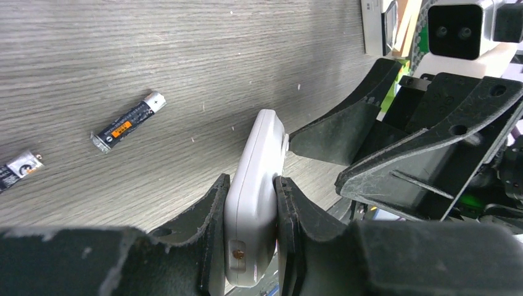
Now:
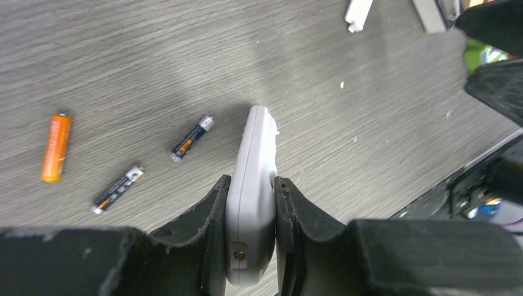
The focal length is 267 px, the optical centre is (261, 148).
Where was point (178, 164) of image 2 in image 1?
[102, 156]
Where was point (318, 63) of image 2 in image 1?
[284, 58]
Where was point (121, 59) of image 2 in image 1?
out of view
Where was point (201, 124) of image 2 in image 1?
[149, 103]
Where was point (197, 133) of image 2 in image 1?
[140, 114]
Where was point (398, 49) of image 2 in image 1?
[345, 62]
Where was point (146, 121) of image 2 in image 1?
[59, 83]
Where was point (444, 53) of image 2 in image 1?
hidden
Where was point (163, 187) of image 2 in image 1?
[71, 187]
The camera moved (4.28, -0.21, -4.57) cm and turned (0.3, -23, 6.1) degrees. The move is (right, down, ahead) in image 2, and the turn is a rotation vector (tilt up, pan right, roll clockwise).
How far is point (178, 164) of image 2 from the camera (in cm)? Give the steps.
In image 1: (102, 156)
Lens distortion: small
Without the rotation = (102, 156) rotated by (-0.3, 23, -6.1) degrees = (226, 166)
Shift in x = 226 - 178 = 48 px
Pixels from centre = 226 - 261 = -35 px
Depth = (focal length * move right - pixels from centre * move ahead) / shift = (267 * 4.28 - (-35) * (-4.57)) / 48 = (1142.76 - 159.95) / 48 = 982.81 / 48 = 20.5 cm
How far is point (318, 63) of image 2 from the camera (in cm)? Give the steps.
In image 1: (284, 58)
Lens distortion: small
Without the rotation = (284, 58) rotated by (-0.3, 23, -6.1) degrees = (391, 41)
Shift in x = 391 - 318 = 73 px
Pixels from centre = 391 - 261 = 130 px
Depth = (focal length * move right - pixels from centre * move ahead) / shift = (267 * 4.28 - 130 * (-4.57)) / 73 = (1142.76 - (-594.1)) / 73 = 1736.86 / 73 = 23.8 cm
